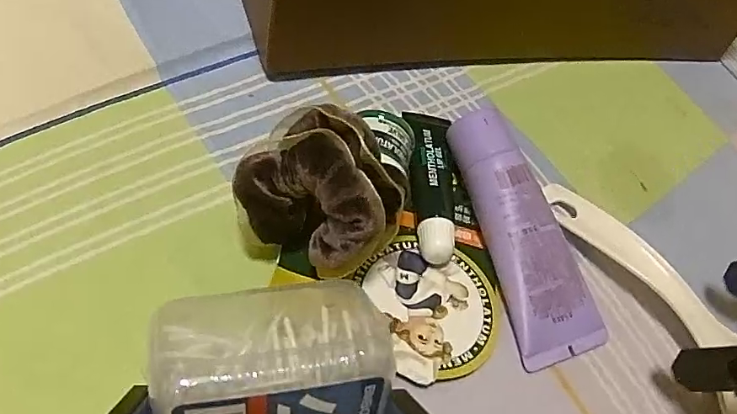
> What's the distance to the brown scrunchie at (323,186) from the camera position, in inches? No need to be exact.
roughly 8 inches
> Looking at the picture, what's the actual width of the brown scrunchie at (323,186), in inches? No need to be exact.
roughly 2 inches
